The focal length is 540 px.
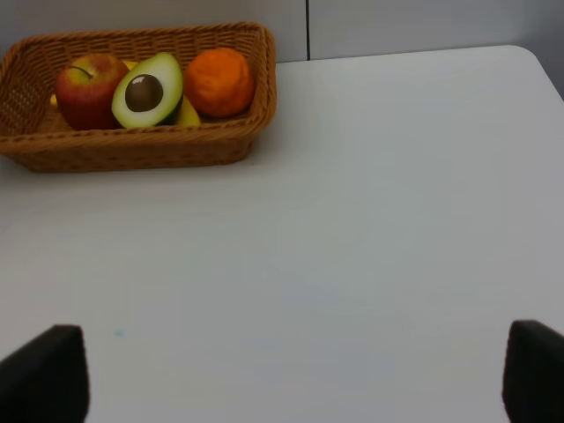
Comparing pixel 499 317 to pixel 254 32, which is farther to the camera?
pixel 254 32

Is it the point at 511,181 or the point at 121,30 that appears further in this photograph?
the point at 121,30

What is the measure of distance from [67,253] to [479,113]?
453mm

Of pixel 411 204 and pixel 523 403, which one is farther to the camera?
pixel 411 204

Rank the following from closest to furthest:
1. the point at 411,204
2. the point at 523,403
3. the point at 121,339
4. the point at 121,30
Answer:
the point at 523,403, the point at 121,339, the point at 411,204, the point at 121,30

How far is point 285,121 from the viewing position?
0.60m

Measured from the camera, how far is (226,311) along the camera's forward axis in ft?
1.45

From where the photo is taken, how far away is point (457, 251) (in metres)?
0.47

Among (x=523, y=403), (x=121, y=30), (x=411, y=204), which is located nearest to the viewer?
(x=523, y=403)

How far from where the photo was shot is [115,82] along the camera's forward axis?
53.9 cm

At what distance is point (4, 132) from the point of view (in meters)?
0.55

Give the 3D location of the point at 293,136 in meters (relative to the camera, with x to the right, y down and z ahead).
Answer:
(0.010, -0.084, 0.586)

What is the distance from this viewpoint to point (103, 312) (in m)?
0.44

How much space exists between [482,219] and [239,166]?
243mm

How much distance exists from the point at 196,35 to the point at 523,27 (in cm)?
40.2

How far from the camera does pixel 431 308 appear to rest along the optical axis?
0.44 m

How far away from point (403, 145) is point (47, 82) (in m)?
0.42

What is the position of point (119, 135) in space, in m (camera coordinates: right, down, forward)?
(-0.152, -0.072, 0.497)

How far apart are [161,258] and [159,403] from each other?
132 millimetres

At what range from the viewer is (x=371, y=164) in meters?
0.55

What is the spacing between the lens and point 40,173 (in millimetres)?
557

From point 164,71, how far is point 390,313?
12.21 inches

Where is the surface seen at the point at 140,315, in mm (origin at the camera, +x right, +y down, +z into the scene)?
(-118, 84, 441)
